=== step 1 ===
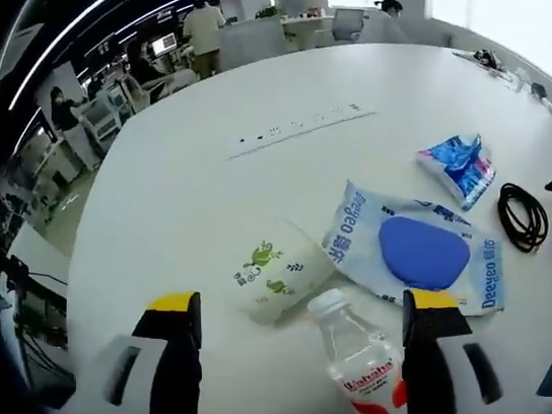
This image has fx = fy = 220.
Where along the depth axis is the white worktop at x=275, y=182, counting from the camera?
0.297 metres.

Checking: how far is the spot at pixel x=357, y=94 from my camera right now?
0.409 metres.

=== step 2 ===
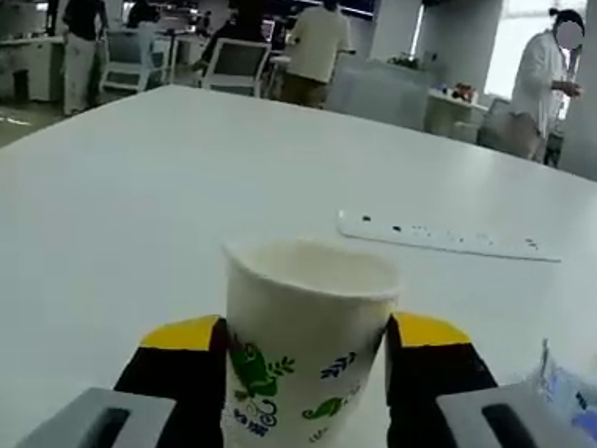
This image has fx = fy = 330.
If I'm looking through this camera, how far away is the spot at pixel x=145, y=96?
0.667 metres.

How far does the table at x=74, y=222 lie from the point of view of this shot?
0.239 metres.

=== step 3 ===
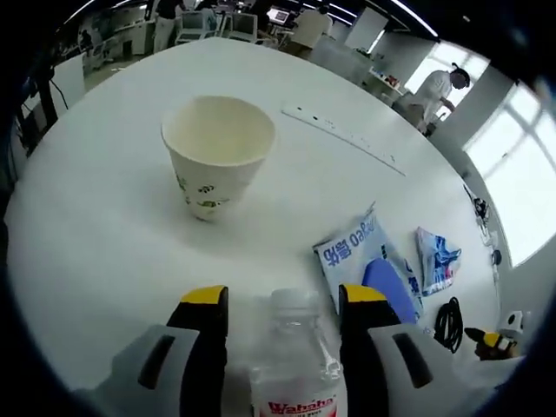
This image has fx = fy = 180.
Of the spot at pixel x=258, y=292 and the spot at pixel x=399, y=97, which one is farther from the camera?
The spot at pixel x=399, y=97.

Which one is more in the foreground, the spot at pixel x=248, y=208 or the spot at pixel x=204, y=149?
The spot at pixel x=204, y=149.

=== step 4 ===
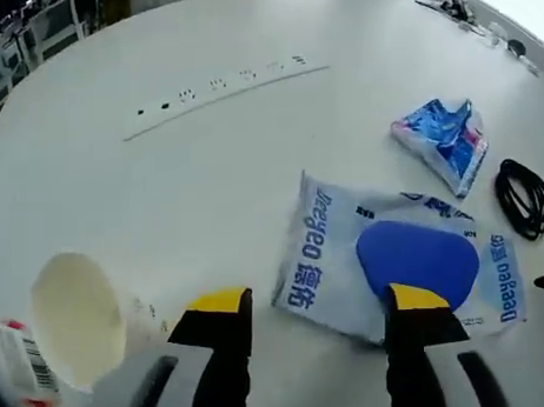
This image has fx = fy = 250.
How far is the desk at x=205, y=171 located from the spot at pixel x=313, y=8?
0.548 metres.

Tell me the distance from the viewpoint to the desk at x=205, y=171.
0.219 metres.

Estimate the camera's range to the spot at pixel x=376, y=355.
0.140 metres.

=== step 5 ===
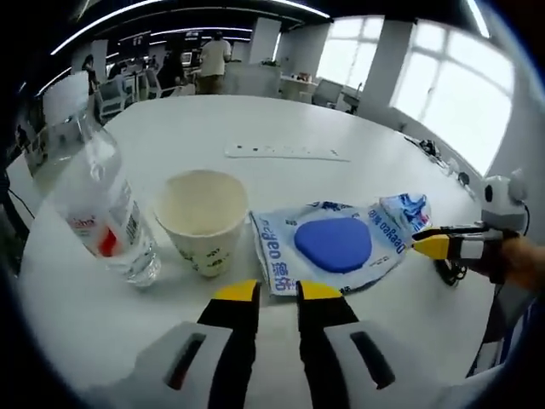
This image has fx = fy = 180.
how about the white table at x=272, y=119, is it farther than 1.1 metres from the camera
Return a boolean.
False

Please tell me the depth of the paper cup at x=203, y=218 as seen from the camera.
0.163 metres.

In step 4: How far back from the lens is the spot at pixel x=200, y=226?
0.192 metres.

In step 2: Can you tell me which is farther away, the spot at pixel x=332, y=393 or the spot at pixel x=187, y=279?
The spot at pixel x=187, y=279.

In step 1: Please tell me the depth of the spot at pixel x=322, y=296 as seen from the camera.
0.156 metres.

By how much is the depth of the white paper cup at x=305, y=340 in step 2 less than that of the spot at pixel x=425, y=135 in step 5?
1.547 metres.

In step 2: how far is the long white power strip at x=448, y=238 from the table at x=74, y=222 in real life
0.368 metres.

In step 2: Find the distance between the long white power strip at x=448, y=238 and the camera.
0.337 metres.

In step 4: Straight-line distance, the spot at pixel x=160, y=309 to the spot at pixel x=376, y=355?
0.155 metres.

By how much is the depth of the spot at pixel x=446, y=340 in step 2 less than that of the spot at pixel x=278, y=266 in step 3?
0.058 metres.

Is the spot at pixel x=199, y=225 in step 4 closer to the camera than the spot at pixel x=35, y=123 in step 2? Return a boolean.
True

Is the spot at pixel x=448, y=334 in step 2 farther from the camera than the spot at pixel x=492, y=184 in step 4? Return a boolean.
False

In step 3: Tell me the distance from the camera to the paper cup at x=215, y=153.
0.141 metres.

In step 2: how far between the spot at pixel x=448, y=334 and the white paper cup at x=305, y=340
0.046 metres.

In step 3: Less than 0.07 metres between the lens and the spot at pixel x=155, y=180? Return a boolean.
False

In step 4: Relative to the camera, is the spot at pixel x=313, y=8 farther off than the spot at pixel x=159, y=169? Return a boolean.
True

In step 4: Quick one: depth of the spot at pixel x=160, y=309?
0.158 metres.

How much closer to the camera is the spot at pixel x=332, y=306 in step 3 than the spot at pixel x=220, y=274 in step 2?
0.089 metres.

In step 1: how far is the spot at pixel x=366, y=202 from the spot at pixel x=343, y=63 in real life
0.589 metres.

